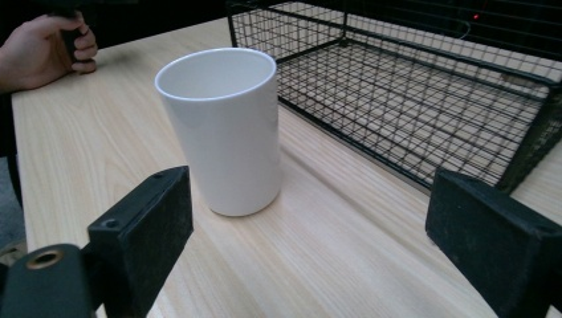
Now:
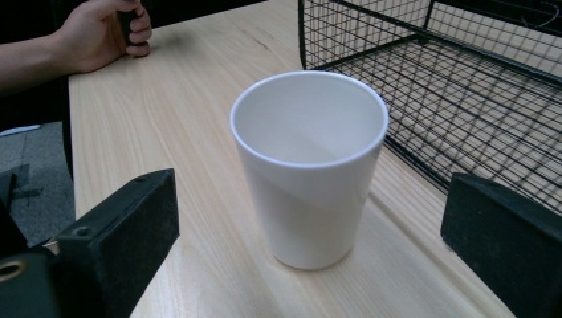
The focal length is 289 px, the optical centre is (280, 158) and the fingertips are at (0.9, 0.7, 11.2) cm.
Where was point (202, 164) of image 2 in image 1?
[148, 153]
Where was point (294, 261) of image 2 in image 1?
[229, 210]
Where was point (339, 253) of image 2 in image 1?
[268, 199]
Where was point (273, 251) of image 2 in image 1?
[210, 204]
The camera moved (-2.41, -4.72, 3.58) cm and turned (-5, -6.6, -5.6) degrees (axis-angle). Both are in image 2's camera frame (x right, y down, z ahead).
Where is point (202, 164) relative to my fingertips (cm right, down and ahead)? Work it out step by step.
In image 1: (148, 153)
Lens distortion: small
Without the rotation = (148, 153) rotated by (5, 6.6, 5.6) degrees = (188, 118)
Disparity in y = 118 - 164 = -46 px
Pixels from centre = 118 - 158 = -40 px
Depth = (focal length * move down - pixels from centre * move ahead) / disparity = (289 * (-4.72) - (-40) * 3.58) / (-46) = (-1364.08 - (-143.2)) / (-46) = -1220.88 / (-46) = 26.5 cm
Right of the camera = (x - centre x) * depth / focal length = (202 - 280) * 26.5 / 289 = -7.2 cm
Down from the camera = (y - centre y) * depth / focal length = (164 - 158) * 26.5 / 289 = 0.6 cm
From the fingertips = (right, down, depth) - fingertips = (-7.2, 0.6, 26.5) - (0.9, 0.7, 11.2) = (-8.1, -0.1, 15.3) cm
Is that point where the fingertips would close? no
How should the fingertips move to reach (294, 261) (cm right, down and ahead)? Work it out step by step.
In image 1: (229, 210)
Lens distortion: small
Without the rotation = (229, 210) rotated by (5, 6.6, 5.6) degrees = (260, 180)
Disparity in y = 180 - 261 = -81 px
Pixels from centre = 180 - 158 = 22 px
Depth = (focal length * move down - pixels from centre * move ahead) / disparity = (289 * (-4.72) - 22 * 3.58) / (-81) = (-1364.08 - 78.76) / (-81) = -1442.84 / (-81) = 17.8 cm
Right of the camera = (x - centre x) * depth / focal length = (294 - 280) * 17.8 / 289 = 0.9 cm
Down from the camera = (y - centre y) * depth / focal length = (261 - 158) * 17.8 / 289 = 6.3 cm
From the fingertips = (right, down, depth) - fingertips = (0.9, 6.3, 17.8) - (0.9, 0.7, 11.2) = (0.0, 5.6, 6.6) cm
Is that point where the fingertips would close? no
